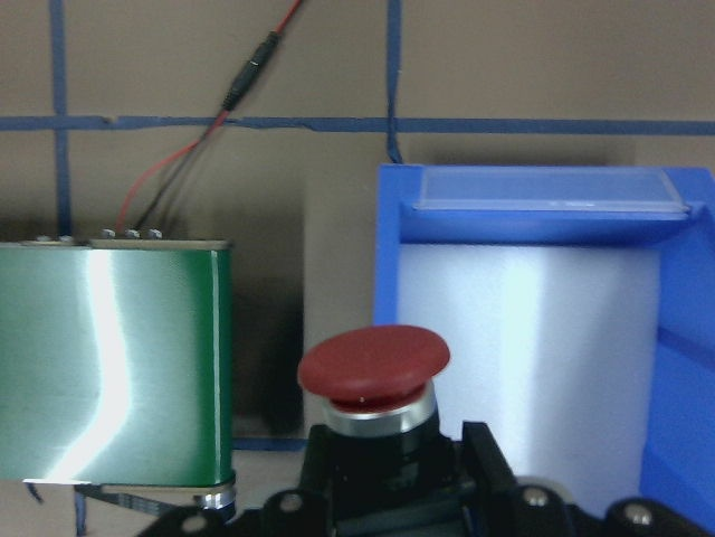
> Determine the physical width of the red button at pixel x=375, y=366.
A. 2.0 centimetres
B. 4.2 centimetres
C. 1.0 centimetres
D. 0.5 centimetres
B
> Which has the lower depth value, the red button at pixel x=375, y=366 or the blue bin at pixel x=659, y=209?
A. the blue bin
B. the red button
B
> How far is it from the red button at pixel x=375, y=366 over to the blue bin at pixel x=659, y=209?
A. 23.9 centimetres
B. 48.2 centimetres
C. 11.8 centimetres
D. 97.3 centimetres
A
